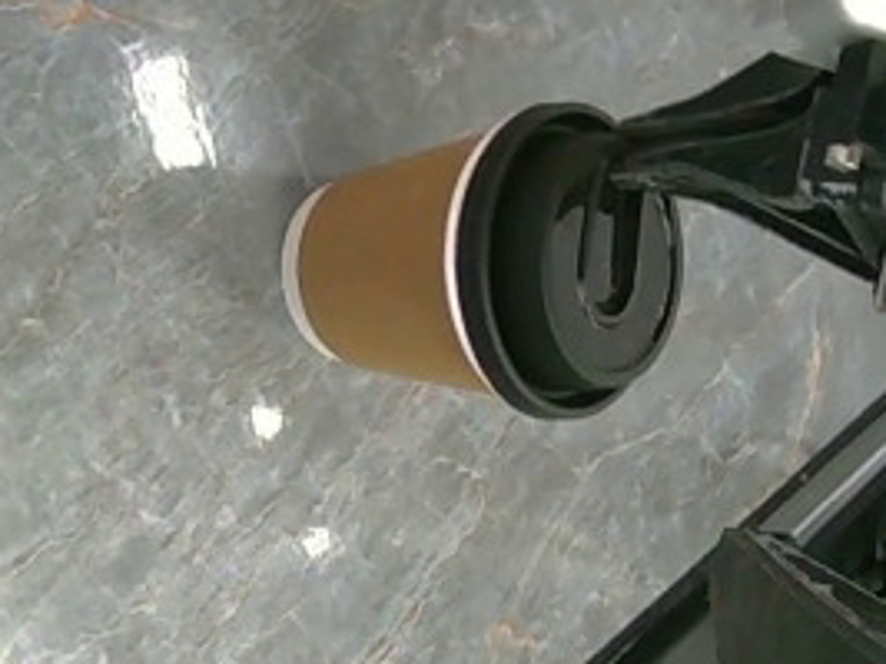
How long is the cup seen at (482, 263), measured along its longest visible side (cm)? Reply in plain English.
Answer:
I'd say 11.4cm.
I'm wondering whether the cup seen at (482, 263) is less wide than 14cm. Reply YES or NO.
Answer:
YES
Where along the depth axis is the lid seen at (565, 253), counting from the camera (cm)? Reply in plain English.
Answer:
Close to 34.3cm.
